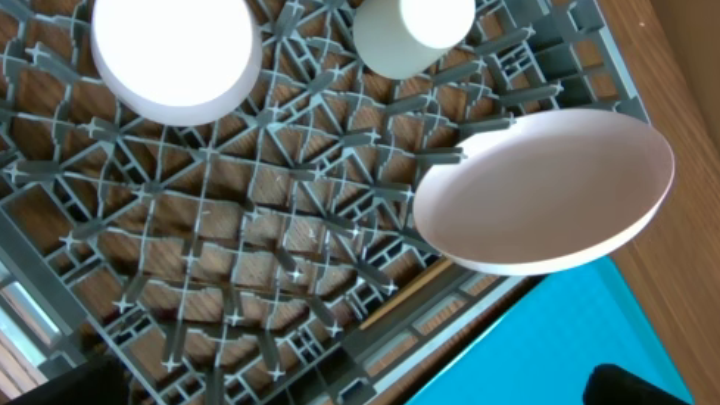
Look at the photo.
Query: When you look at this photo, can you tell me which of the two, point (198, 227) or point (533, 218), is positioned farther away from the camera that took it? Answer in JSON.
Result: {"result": "point (198, 227)"}
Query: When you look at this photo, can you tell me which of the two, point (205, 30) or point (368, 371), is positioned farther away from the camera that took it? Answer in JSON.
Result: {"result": "point (368, 371)"}
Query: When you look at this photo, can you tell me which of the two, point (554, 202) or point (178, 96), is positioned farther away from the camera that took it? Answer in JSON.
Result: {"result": "point (554, 202)"}
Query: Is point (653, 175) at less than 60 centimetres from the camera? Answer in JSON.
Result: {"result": true}
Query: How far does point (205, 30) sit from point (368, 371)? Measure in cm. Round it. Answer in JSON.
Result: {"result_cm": 28}
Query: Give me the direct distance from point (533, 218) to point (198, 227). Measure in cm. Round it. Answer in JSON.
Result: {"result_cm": 27}
